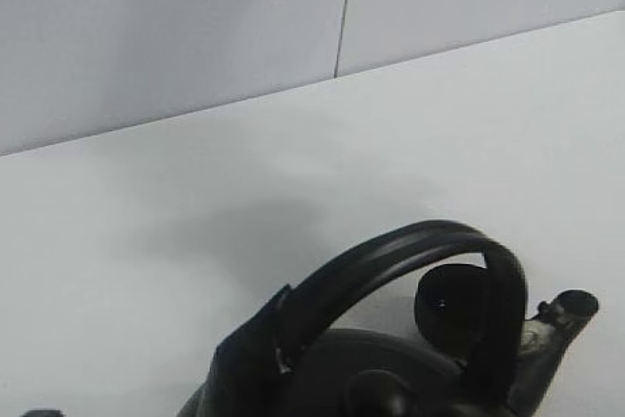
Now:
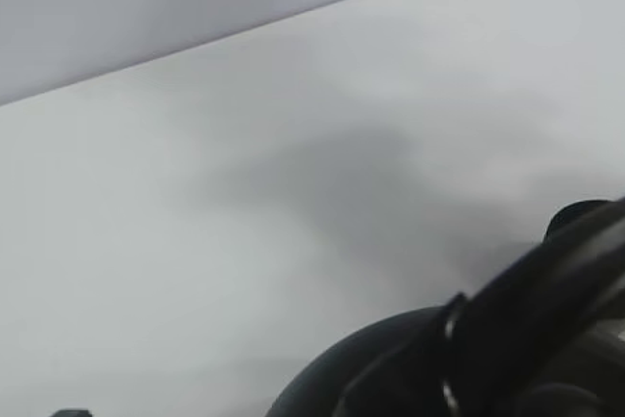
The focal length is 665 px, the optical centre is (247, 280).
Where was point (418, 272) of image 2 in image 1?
hidden
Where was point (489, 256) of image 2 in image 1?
[378, 308]
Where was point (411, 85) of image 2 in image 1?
[326, 167]
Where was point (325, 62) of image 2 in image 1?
[255, 144]
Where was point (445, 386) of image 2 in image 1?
[274, 340]
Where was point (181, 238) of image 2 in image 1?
[120, 282]
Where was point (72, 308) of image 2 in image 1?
[17, 336]
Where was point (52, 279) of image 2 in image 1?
[1, 311]
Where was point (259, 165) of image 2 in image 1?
[192, 225]
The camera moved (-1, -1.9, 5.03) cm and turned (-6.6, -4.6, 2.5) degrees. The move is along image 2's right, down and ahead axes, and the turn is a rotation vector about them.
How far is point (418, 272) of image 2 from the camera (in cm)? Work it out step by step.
In image 1: hidden, so can't triangulate
Estimated depth ~ 29.9 cm
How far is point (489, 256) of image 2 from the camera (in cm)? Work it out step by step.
In image 1: (378, 308)
Lens distortion: small
Without the rotation = (378, 308) rotated by (6.6, 4.6, -2.5) degrees = (434, 224)
Shift in x = 434 - 489 = -55 px
Pixels from centre = 434 - 247 = 187 px
Depth = (focal length * move right - pixels from centre * move ahead) / shift = (665 * (-1) - 187 * 5.03) / (-55) = (-665 - 940.61) / (-55) = -1605.61 / (-55) = 29.2 cm
